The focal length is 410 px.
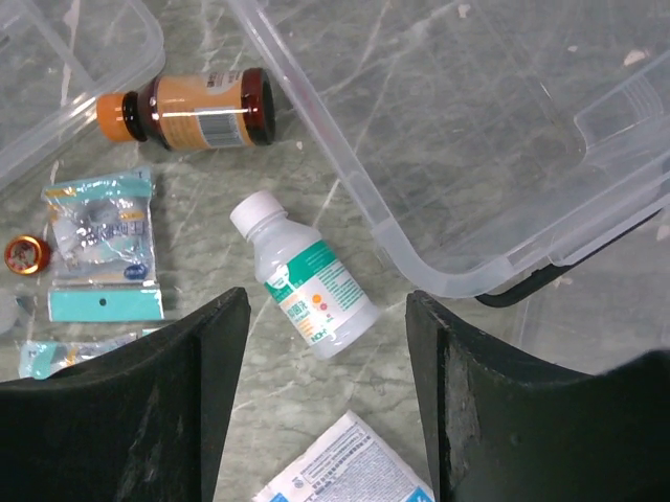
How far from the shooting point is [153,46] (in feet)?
0.89

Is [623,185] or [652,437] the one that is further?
[623,185]

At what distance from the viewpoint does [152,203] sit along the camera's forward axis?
269mm

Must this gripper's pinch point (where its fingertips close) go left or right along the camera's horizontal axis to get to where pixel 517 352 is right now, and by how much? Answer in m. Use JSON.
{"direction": "right", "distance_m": 0.040}

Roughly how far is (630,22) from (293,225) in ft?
0.85

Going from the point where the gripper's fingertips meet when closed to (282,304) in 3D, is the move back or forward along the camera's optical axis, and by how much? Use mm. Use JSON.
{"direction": "forward", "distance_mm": 80}

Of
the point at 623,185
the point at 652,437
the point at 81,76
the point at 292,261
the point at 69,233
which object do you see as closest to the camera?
the point at 652,437

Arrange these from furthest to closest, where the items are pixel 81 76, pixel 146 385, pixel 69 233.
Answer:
pixel 81 76 > pixel 69 233 > pixel 146 385

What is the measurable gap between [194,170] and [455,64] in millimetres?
186

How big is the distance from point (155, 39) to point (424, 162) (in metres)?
0.20

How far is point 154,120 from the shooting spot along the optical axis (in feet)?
0.76

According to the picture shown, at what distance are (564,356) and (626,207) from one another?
144 mm

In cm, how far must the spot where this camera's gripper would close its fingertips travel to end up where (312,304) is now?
7.3

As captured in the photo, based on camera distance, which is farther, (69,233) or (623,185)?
(69,233)

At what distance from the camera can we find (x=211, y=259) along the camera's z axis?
0.27 m

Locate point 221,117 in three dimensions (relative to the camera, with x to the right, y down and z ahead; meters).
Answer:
(-0.068, -0.073, 0.229)

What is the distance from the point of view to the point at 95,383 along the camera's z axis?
0.06 metres

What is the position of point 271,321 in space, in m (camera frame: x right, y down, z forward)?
(-0.046, 0.047, 0.265)

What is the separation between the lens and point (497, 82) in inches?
10.58

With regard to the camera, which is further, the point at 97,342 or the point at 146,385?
the point at 97,342

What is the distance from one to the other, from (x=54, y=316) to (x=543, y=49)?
0.36m

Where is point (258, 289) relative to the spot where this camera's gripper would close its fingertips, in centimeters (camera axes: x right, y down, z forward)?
(-5.2, 1.0, 11.6)

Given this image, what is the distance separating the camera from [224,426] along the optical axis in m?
0.12

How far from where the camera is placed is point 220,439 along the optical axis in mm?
118

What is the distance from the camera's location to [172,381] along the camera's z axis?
0.281 ft

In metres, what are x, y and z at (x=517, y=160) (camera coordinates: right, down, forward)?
(0.114, -0.057, 0.266)

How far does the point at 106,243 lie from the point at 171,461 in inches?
8.16
